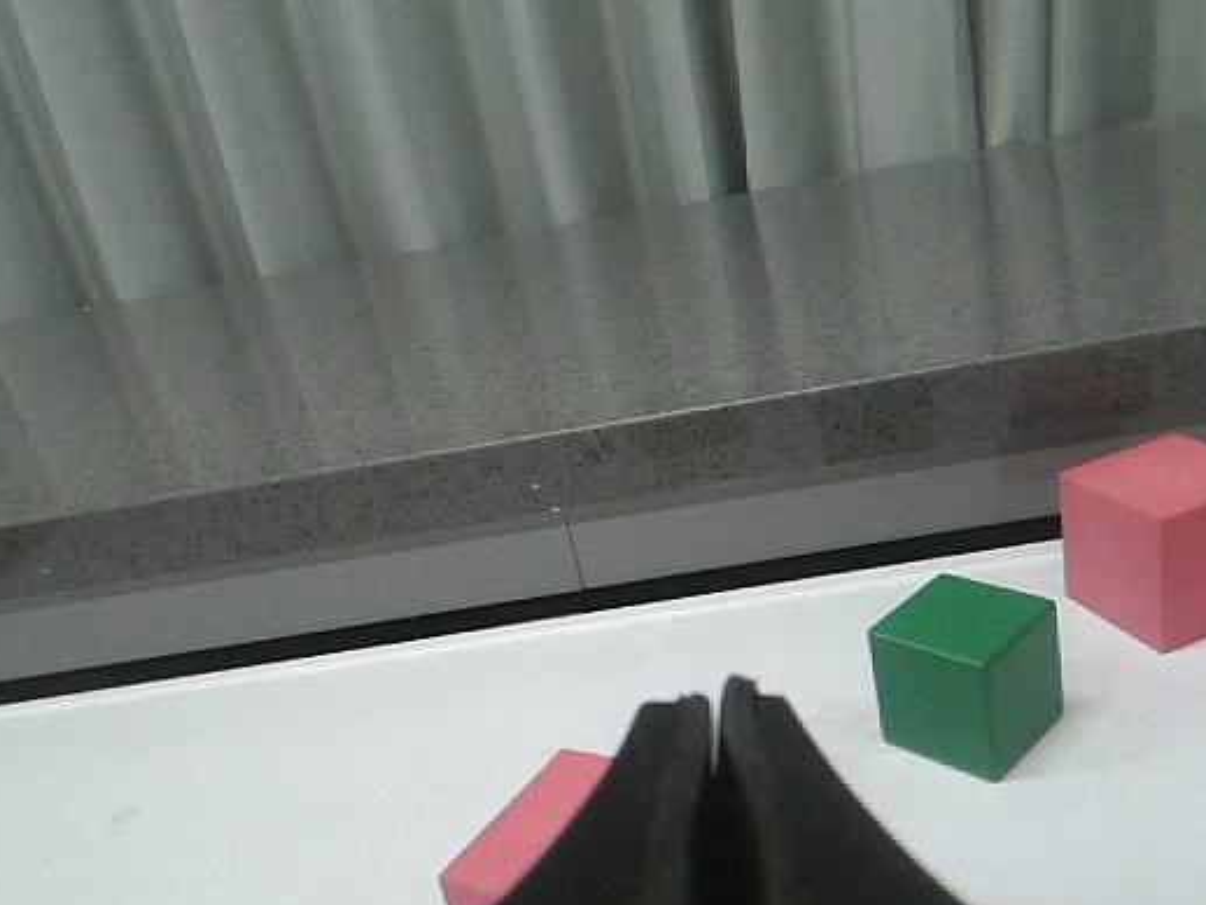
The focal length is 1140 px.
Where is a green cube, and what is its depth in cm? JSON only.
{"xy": [966, 658], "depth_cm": 38.7}
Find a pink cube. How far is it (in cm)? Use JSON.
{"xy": [1172, 518], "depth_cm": 43.1}
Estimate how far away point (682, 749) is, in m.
0.107
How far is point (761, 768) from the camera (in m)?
0.102
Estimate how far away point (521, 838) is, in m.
0.325
